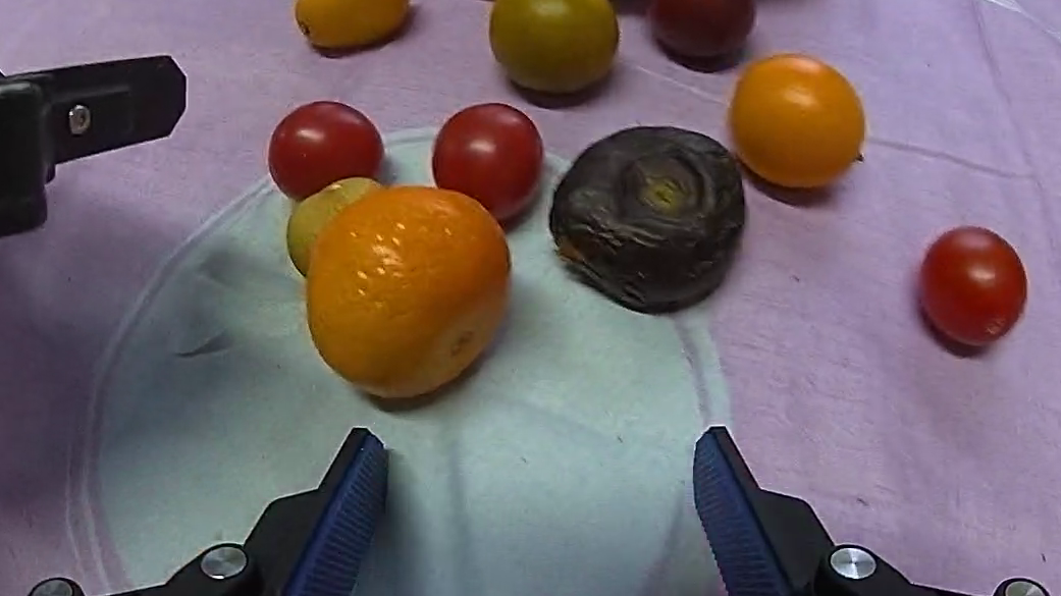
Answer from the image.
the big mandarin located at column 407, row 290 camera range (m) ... 0.11
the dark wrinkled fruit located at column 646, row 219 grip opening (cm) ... 4
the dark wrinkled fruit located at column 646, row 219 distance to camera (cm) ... 13
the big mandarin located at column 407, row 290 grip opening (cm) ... 4
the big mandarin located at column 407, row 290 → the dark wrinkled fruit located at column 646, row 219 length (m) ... 0.06
